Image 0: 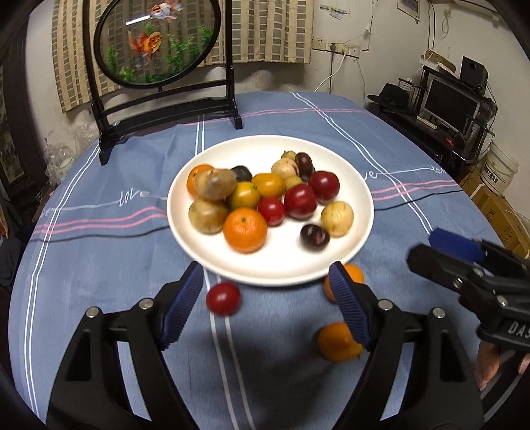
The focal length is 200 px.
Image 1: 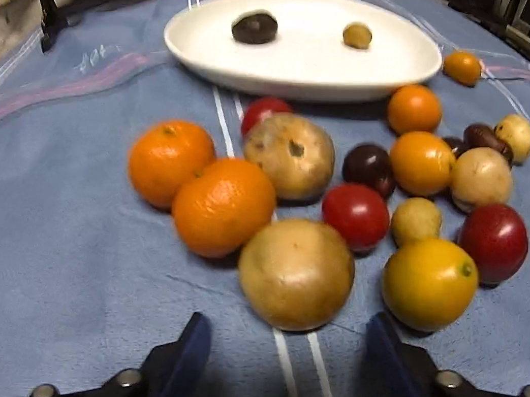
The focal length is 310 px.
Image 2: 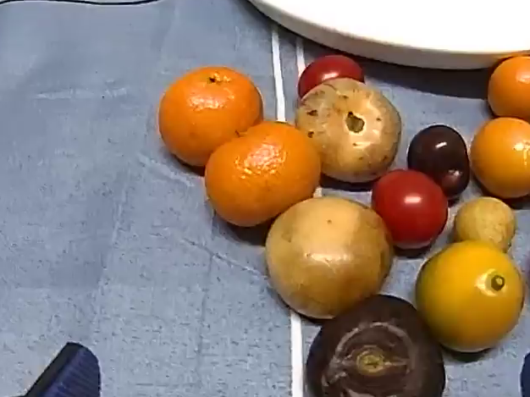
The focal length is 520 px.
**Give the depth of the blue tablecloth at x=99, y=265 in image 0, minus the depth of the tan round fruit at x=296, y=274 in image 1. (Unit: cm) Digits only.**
7.8

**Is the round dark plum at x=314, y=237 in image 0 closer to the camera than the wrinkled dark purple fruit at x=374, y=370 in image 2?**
no

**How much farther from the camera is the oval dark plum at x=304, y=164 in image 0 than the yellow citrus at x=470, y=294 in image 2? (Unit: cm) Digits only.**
11.1

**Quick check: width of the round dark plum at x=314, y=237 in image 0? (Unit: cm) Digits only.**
3.0

